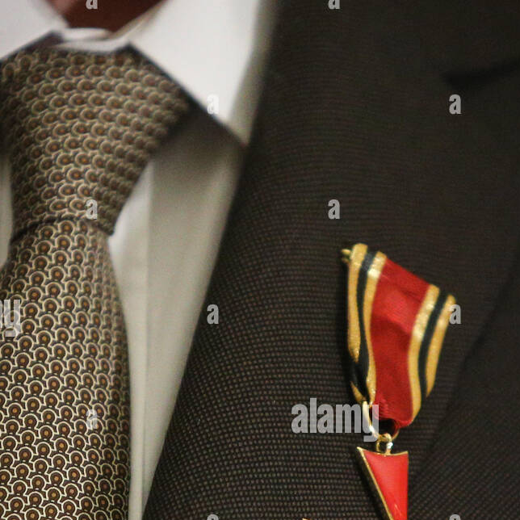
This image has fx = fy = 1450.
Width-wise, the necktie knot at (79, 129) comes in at 5.0 centimetres.
